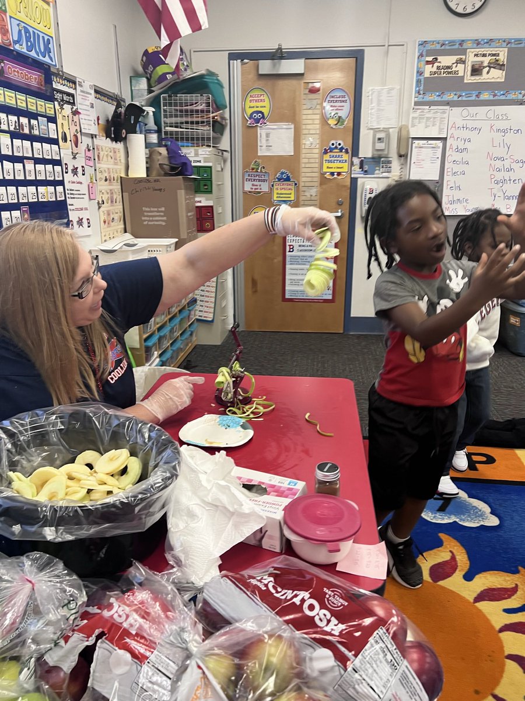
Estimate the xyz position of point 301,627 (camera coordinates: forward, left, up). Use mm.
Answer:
(506, -40, -282)

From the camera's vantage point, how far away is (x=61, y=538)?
600 millimetres

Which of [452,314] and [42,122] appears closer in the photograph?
[452,314]

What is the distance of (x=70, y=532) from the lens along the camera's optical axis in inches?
23.7

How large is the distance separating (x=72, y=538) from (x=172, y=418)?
0.66 metres

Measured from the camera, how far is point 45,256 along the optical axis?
3.34 feet

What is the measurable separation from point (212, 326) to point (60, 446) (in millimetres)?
3279

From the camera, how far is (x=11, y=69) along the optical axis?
204 centimetres

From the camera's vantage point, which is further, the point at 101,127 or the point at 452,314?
the point at 101,127

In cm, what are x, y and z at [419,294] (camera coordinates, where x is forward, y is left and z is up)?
(134, -42, 15)

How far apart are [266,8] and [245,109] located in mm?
708

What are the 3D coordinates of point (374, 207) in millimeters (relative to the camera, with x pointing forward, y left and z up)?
(1427, -322, 411)

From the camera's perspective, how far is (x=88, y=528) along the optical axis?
0.61m

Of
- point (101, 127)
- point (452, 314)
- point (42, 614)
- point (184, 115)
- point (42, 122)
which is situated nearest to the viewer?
point (42, 614)

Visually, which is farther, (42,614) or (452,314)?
(452,314)

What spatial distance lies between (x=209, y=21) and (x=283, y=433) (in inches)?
151

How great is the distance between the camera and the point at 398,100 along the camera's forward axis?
12.5 ft

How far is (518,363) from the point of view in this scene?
363 cm

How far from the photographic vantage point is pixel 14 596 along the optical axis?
1.71 feet

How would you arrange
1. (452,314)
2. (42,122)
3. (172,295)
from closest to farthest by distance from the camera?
(452,314)
(172,295)
(42,122)

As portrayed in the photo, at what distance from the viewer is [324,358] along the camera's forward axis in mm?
3791

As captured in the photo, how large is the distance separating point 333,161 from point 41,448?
371cm

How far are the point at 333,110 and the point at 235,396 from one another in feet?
11.0
